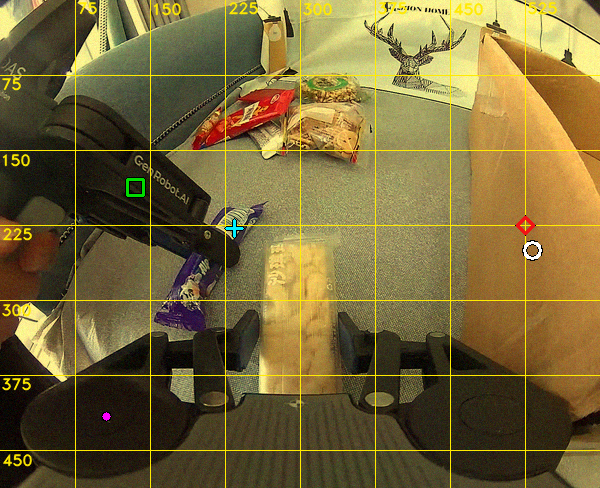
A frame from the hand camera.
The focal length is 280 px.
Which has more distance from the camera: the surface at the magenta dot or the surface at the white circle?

the surface at the white circle

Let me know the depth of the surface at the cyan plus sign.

20.4 centimetres

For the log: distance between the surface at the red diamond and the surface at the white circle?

1.6 centimetres

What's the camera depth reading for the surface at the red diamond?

8.8 centimetres

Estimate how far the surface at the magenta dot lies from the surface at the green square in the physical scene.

8.0 centimetres

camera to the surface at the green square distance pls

9.2 centimetres

